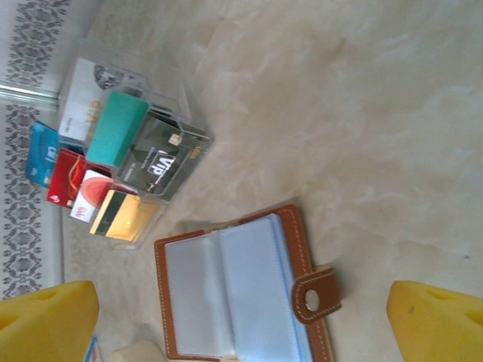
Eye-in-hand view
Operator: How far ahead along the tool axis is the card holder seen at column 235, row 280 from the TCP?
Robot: about 3.8 inches
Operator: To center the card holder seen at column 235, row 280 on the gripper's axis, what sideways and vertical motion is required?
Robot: left: 0.2 inches, down: 3.4 inches
